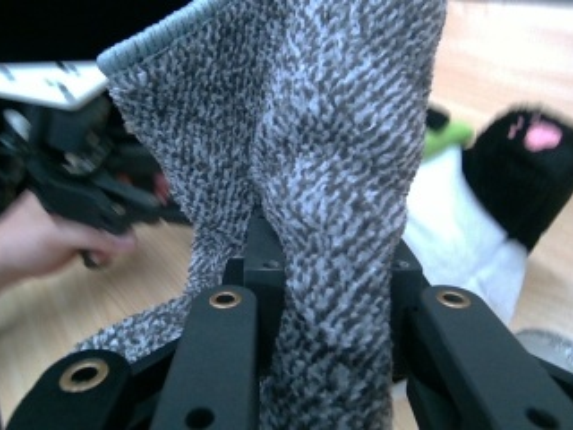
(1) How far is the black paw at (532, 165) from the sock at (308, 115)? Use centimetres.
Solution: 13.7 centimeters
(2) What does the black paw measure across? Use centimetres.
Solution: 4.8 centimeters
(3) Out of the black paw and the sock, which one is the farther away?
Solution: the black paw
